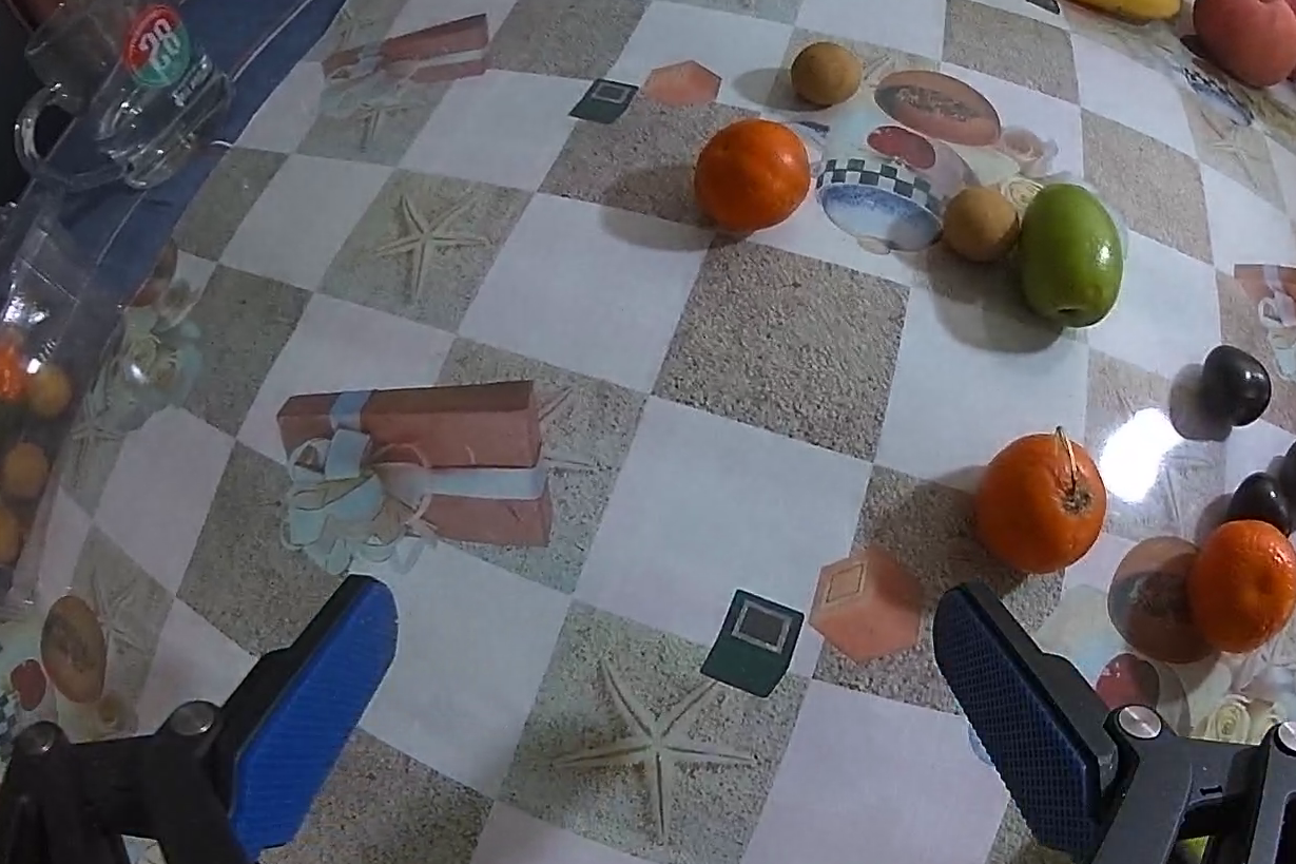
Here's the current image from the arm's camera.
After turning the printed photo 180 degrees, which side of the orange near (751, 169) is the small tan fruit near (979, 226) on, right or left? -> left
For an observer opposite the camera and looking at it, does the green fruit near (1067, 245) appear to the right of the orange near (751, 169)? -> no
